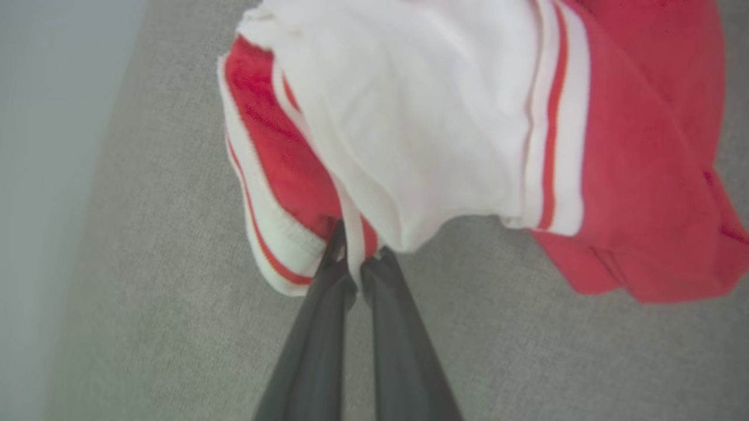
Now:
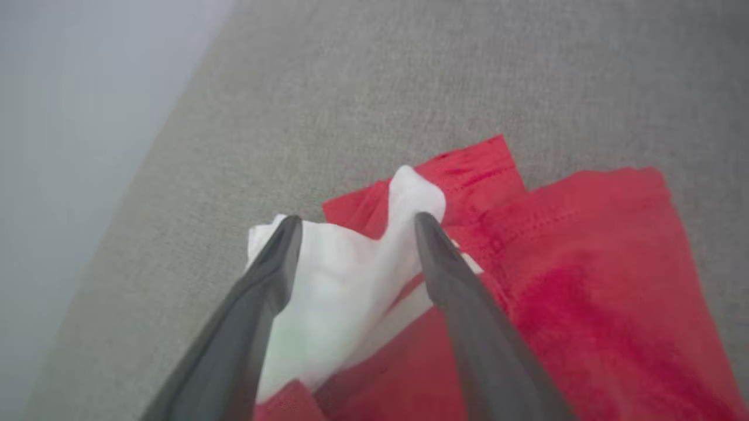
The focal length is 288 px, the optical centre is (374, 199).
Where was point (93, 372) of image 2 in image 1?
[142, 198]
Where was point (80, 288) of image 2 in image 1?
[111, 129]
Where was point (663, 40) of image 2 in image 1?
out of view
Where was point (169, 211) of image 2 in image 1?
[193, 48]
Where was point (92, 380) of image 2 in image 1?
[142, 205]
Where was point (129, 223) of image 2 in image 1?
[150, 63]
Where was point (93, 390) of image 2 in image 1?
[145, 213]
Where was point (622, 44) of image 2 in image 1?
out of view
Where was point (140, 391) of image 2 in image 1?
[192, 208]
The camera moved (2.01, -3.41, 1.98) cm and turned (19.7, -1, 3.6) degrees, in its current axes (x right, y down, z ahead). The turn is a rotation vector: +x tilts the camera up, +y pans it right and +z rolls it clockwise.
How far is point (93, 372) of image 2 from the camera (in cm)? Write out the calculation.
Match in image 1: (142, 198)
Lens distortion: too large to triangulate
Estimated depth ≈ 17.3 cm
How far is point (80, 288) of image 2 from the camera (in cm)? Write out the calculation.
Match in image 1: (111, 129)
Lens distortion: too large to triangulate
Estimated depth ≈ 21.0 cm
